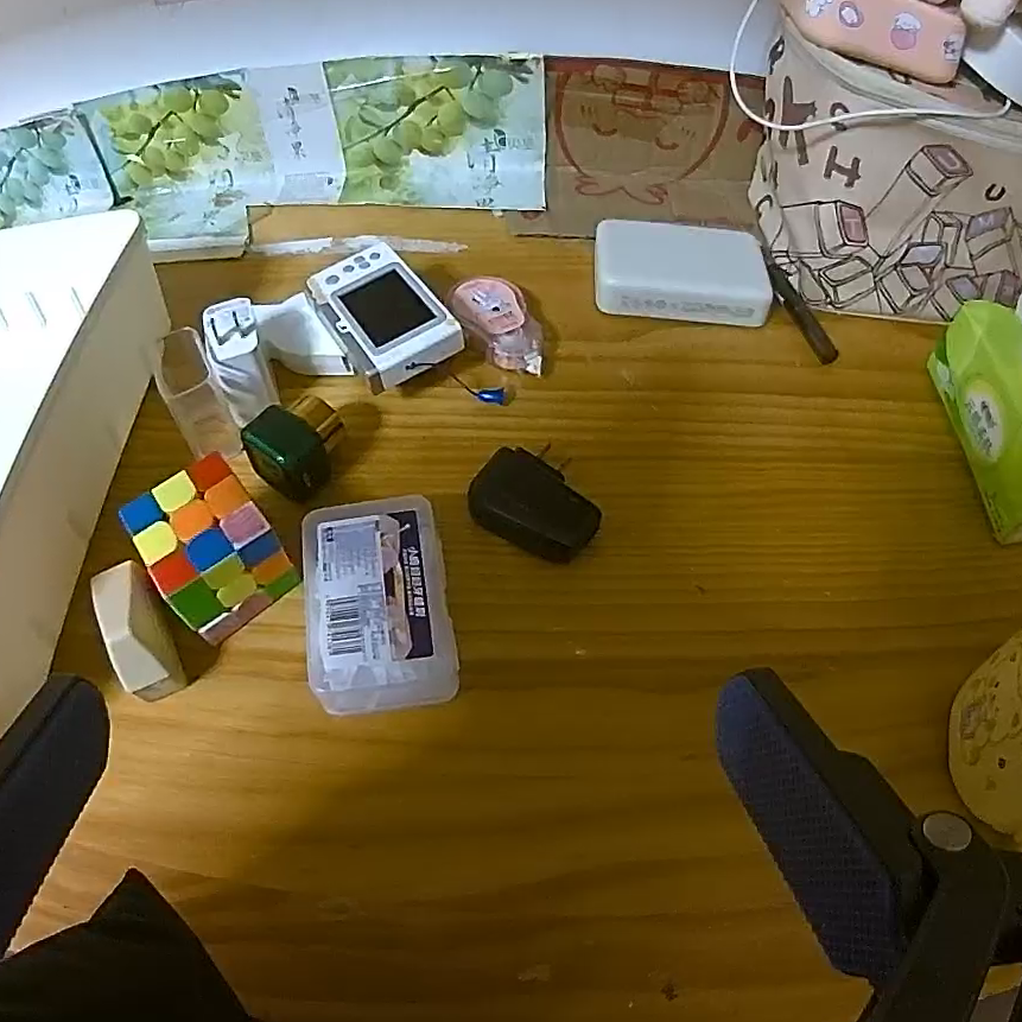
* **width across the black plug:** 0.042 meters
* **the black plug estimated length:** 0.063 meters
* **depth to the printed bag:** 0.363 meters
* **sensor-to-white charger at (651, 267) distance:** 0.428 meters
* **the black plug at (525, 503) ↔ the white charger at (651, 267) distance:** 0.189 meters
